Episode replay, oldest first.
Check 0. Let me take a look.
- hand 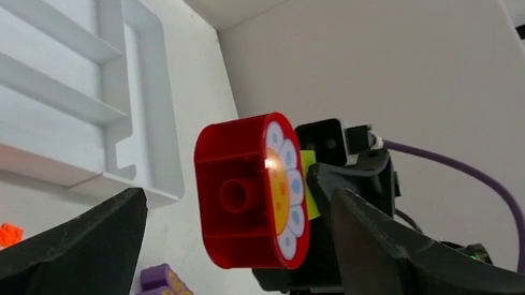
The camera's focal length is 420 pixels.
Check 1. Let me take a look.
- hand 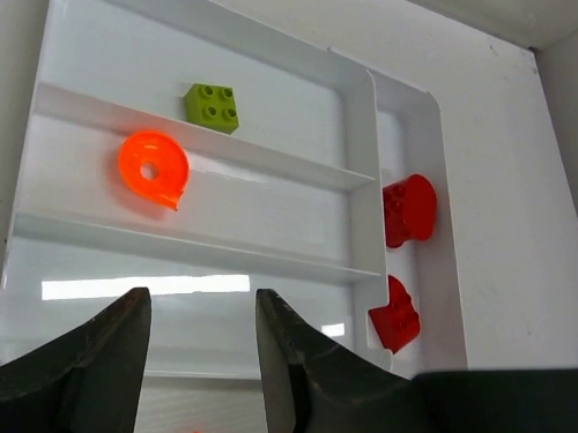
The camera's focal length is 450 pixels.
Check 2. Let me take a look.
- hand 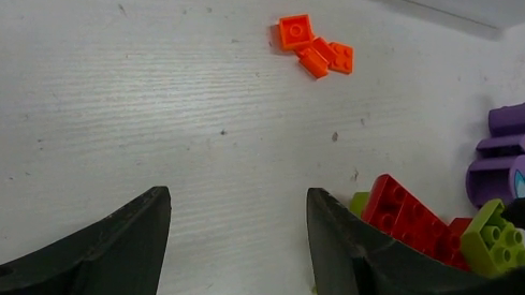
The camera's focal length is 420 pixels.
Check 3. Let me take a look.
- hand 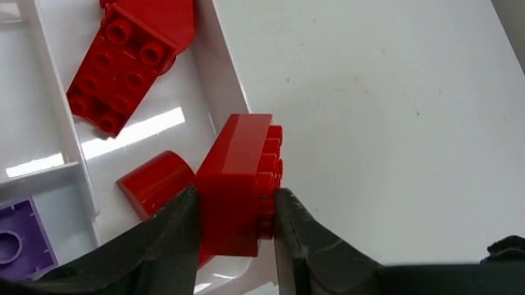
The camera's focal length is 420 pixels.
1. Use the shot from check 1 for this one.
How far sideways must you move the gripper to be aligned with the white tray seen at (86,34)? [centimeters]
left by 9.0 cm
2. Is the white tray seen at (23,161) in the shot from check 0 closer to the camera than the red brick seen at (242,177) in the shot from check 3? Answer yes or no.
no
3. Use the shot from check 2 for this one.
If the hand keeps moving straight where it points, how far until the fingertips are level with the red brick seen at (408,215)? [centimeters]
about 2.5 cm
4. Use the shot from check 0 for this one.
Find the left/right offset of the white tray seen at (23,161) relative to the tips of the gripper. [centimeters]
left by 17.3 cm
